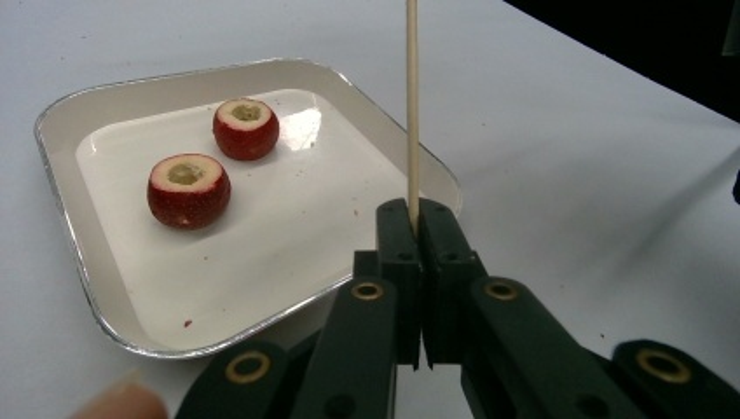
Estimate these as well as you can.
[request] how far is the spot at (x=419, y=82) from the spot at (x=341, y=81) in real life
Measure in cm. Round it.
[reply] 8
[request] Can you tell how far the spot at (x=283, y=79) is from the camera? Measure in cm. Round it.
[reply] 23
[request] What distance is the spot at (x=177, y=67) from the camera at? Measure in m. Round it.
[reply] 0.24
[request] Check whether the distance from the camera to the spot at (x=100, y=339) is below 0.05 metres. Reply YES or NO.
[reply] NO
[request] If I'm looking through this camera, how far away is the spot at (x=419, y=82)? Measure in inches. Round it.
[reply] 11
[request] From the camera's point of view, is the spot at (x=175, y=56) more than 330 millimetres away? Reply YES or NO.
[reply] NO
